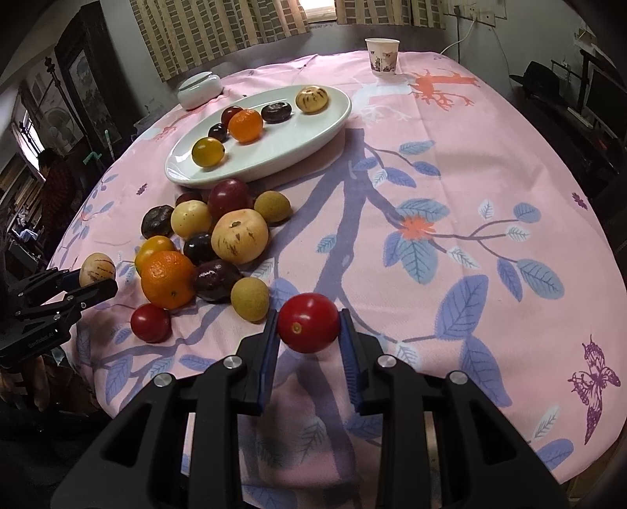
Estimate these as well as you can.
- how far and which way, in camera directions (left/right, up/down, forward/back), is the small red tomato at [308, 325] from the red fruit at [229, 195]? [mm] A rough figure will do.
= right by 66, down by 81 and back by 86
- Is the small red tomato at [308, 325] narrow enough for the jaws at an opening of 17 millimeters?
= Nope.
